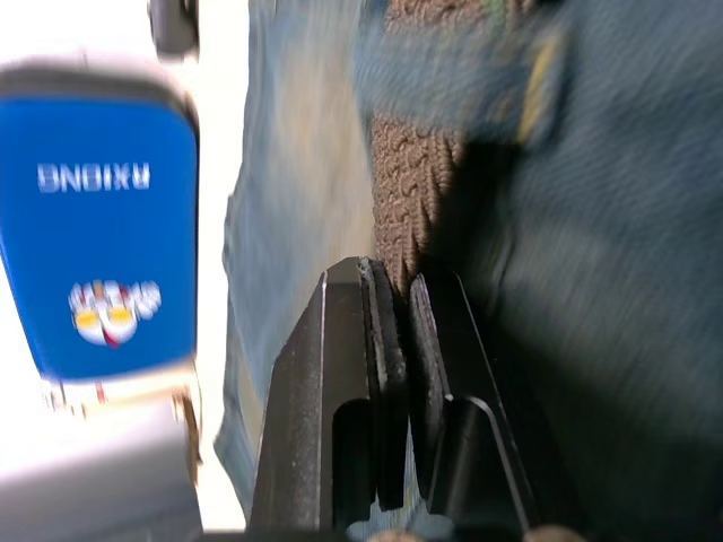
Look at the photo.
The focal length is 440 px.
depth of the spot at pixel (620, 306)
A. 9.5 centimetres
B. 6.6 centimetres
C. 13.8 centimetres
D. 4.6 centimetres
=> B
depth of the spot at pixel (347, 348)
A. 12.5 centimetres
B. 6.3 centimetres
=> B
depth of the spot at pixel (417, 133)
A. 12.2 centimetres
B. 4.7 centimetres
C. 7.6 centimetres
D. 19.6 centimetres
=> C
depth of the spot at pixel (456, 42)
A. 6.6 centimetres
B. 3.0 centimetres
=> A
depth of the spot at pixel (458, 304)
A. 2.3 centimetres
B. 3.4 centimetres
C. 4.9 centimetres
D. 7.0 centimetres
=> D
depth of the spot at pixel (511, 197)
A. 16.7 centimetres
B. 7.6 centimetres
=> B
